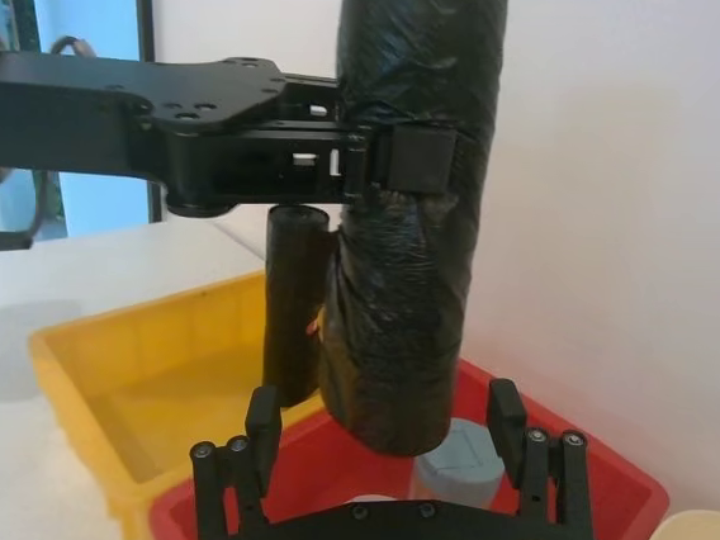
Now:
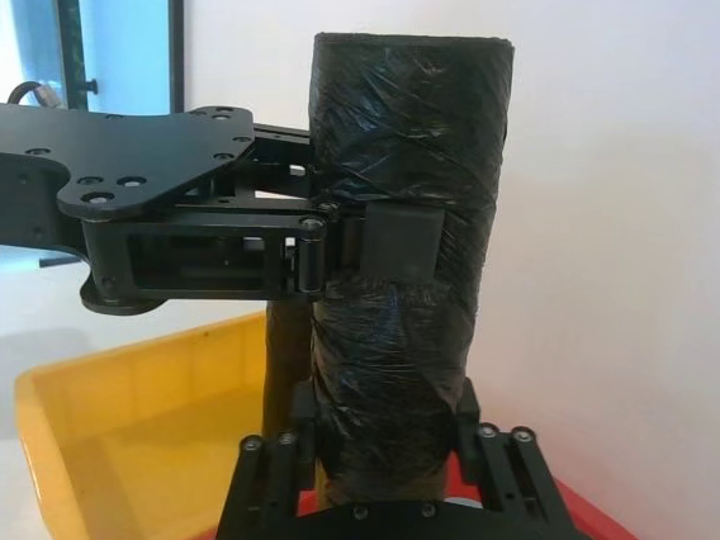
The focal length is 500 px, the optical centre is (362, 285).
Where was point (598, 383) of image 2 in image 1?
[571, 318]
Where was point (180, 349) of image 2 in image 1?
[180, 308]
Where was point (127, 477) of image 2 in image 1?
[139, 427]
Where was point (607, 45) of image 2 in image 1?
[573, 7]
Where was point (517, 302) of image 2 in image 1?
[496, 250]
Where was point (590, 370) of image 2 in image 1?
[563, 307]
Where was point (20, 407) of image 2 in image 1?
[38, 362]
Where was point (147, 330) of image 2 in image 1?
[140, 297]
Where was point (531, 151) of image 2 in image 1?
[506, 108]
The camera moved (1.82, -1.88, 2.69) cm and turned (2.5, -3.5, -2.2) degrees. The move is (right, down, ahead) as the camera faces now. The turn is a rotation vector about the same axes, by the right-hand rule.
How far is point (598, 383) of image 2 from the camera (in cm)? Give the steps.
Match in image 1: (571, 318)
Lens distortion: small
Without the rotation = (571, 318) rotated by (-2.5, 3.5, 2.2) degrees = (607, 350)
Disparity in y = 350 - 383 = -33 px
Pixels from centre = 350 - 285 = 65 px
Depth = (focal length · move down - pixels from centre · move ahead) / disparity = (500 · (-1.88) - 65 · 2.69) / (-33) = (-940 - 174.85) / (-33) = -1114.85 / (-33) = 33.8 cm
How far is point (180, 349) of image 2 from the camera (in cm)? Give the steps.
Match in image 1: (180, 308)
Lens distortion: small
Without the rotation = (180, 308) rotated by (-2.5, 3.5, 2.2) degrees = (212, 323)
Disparity in x = 212 - 180 = 32 px
Pixels from centre = 212 - 362 = -150 px
Depth = (focal length · move right - pixels from centre · move ahead) / disparity = (500 · 1.82 - (-150) · 2.69) / 32 = (910 - (-403.5)) / 32 = 1313.5 / 32 = 41.0 cm
